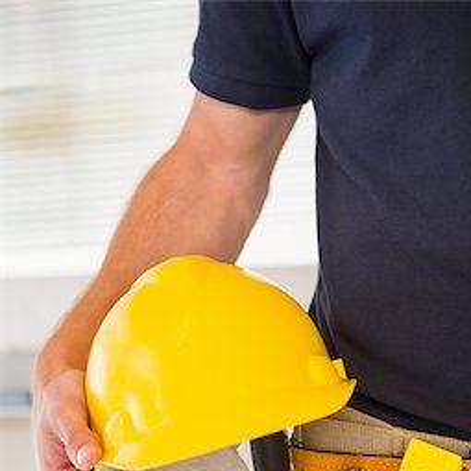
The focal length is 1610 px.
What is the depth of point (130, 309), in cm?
147.0
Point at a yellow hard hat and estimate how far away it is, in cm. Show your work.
Location: (204, 364)
Edge pixels: (87, 386), (324, 344)
Span in pixels = √((324 − 87)² + (386 − 344)²) = 241 px
Actual span ≈ 21.7 cm
Depth = focal length × actual span / span in pixels = 1610 × 21.7 / 241 = 145.0 cm
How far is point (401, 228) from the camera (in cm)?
150.1
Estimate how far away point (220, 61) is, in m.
1.61
